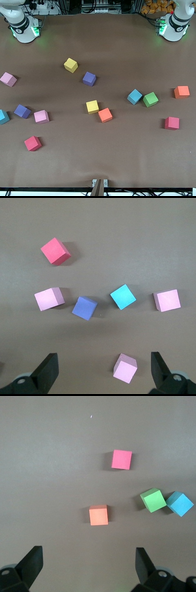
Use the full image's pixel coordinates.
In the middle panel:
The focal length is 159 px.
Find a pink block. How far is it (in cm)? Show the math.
Pixel: (125, 369)
Edge pixels: (115, 364), (135, 373)
Size in pixels = sqrt((135 - 115)**2 + (373 - 364)**2) = 22 px
Real size ~ 7.0 cm
Depth = focal length * real size / size in pixels = 159 * 7.0 / 22 = 50.6 cm
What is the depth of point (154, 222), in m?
0.531
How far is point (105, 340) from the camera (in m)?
0.570
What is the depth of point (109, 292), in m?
0.556
